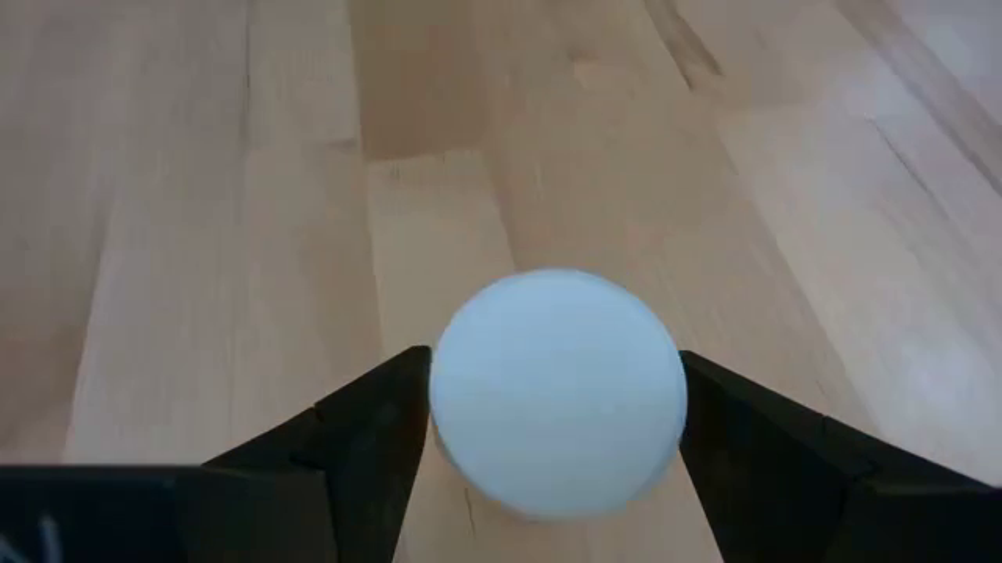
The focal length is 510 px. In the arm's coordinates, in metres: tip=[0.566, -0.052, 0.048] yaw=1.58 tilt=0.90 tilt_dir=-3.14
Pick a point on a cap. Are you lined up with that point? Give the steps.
Cap: at (558, 388)
Spot straight below the gripper: (552, 374)
Gap right in the picture ~ -0.001 m
Gap up in the picture ~ -0.012 m
Picture right, in the arm's axes = (cos(yaw), sin(yaw)) = (cos(1.58), sin(1.58)) = (-0.009, 1.000)
Picture up, in the arm's axes = (-sin(yaw), cos(yaw)) = (-1.000, -0.009)
Move = gap right * picture right + gap up * picture up = -0.001 * (-0.009, 1.000) + (-0.012) * (-1.000, -0.009) = (0.012, -0.001) m
Goal = tip + move = (0.566, -0.052) + (0.012, -0.001) = (0.578, -0.053) m
Distance to move = sqrt(0.012**2 + (-0.001)**2) = 0.012 m
Lined up (within 0.02 m)? 0.012 < 0.02, so yes
